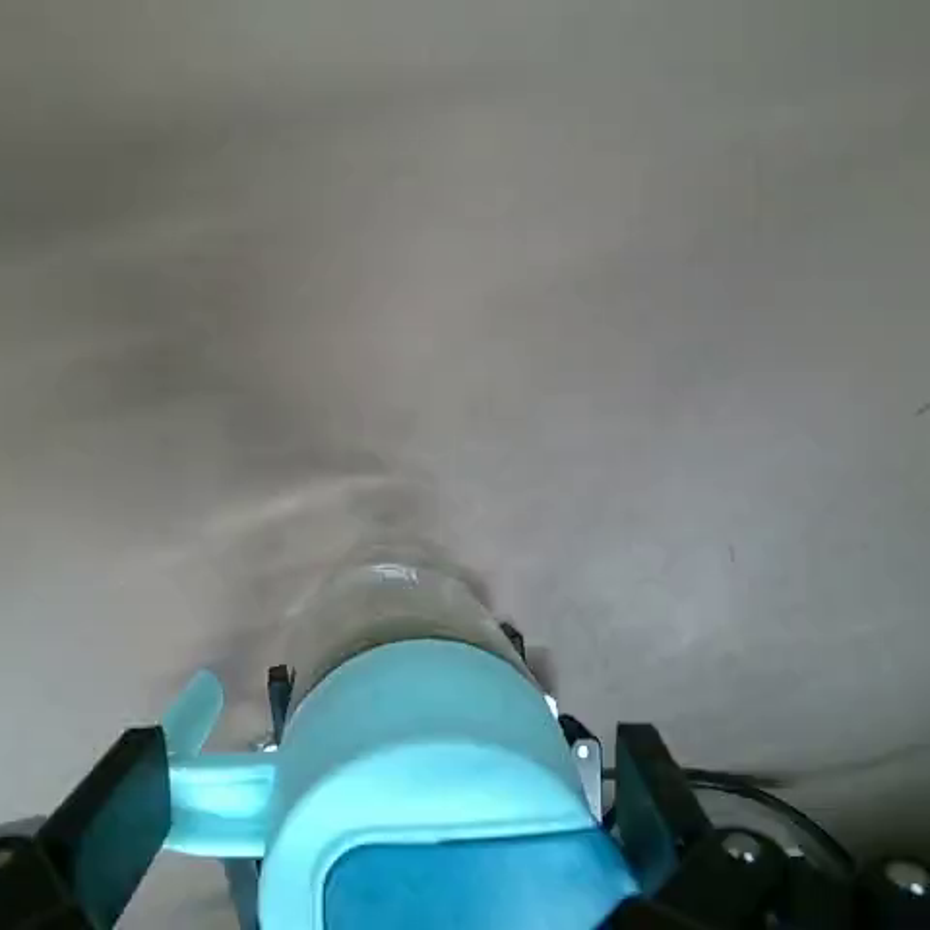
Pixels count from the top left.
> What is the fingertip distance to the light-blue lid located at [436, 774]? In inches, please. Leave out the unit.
1.2
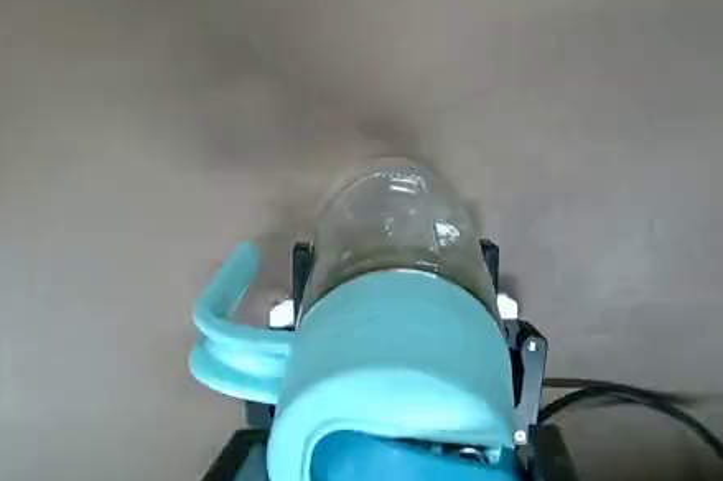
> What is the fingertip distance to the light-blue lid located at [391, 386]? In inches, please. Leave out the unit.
1.1
